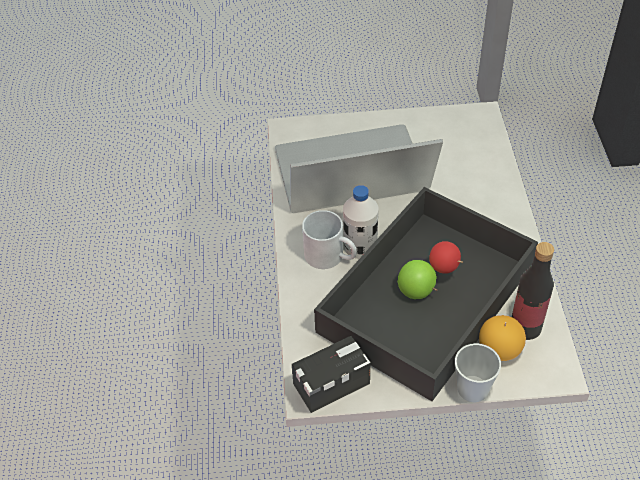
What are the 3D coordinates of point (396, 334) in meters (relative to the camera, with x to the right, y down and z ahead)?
(0.145, 0.179, 1.708)

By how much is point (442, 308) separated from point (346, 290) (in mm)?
189

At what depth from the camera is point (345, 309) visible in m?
1.750

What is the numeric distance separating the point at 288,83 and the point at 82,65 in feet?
2.652

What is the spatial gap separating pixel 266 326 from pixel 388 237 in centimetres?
95.0

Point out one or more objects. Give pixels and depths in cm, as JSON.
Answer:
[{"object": "box", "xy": [331, 373], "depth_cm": 157.8}, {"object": "bottle", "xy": [360, 221], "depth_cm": 174.8}]

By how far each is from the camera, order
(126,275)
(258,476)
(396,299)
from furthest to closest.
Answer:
(126,275), (258,476), (396,299)

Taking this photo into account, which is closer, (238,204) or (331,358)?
(331,358)

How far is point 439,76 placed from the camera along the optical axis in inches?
132.92

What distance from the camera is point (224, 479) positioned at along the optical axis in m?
2.349

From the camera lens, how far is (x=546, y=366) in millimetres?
1657

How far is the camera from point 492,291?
1.768 meters

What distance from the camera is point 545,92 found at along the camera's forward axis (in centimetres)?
330.0

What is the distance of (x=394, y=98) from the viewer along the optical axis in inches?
130.03

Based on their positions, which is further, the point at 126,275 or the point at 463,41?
the point at 463,41

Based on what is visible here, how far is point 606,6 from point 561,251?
133.1cm

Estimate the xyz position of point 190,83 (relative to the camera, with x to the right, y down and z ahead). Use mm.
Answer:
(-486, -587, 3391)

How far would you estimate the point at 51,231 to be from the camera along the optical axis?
2.928 meters
